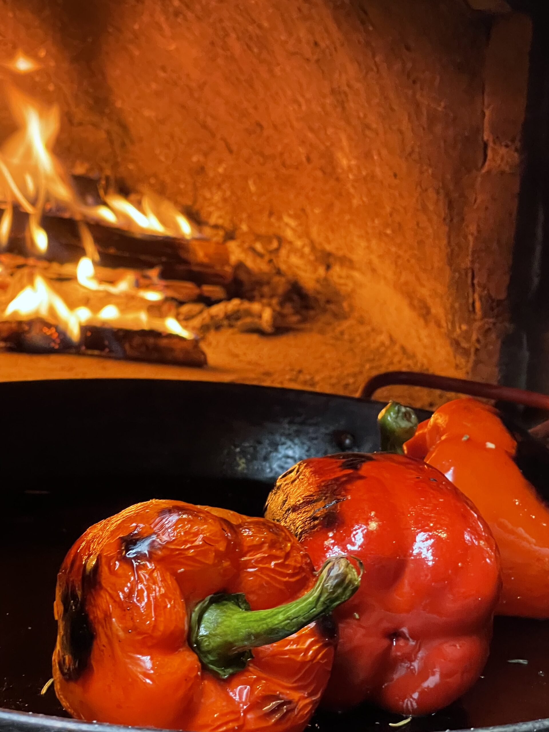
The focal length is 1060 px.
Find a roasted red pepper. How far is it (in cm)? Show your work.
Pixel: (400, 578)
Opposite edges: (349, 453), (448, 703)
Span in the image = √((448 − 349)² + (703 − 453)²) = 269 px
Real span ≈ 8.8 cm
Depth = focal length × real span ÷ span in the image = 1060 × 8.8 ÷ 269 = 34.7 cm
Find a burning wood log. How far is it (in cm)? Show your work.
Pixel: (127, 250)
Opposite edges: (10, 232), (232, 267)
Span in the image = √((232 − 10)² + (267 − 232)²) = 225 px
Real span ≈ 20.1 cm
Depth = focal length × real span ÷ span in the image = 1060 × 20.1 ÷ 225 = 94.7 cm
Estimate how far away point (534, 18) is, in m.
0.622
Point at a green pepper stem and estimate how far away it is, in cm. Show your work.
Pixel: (263, 626)
Opposite edges: (192, 647), (360, 575)
Span in the image = √((360 − 192)² + (647 − 575)²) = 183 px
Real span ≈ 5.1 cm
Depth = focal length × real span ÷ span in the image = 1060 × 5.1 ÷ 183 = 29.5 cm
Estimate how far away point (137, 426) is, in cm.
53.1
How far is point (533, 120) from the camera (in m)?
0.644
